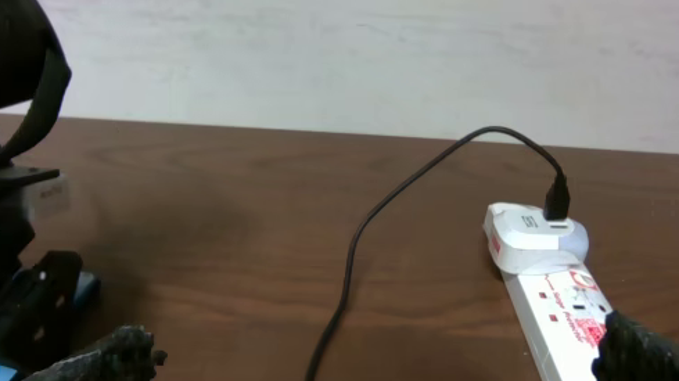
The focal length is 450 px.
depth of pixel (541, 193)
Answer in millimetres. 480
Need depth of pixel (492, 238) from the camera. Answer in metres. 0.359
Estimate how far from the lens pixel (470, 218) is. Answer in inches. 17.1
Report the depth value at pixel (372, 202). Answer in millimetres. 456
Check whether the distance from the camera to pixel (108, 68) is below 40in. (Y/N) Y
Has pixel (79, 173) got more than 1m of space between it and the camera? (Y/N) N
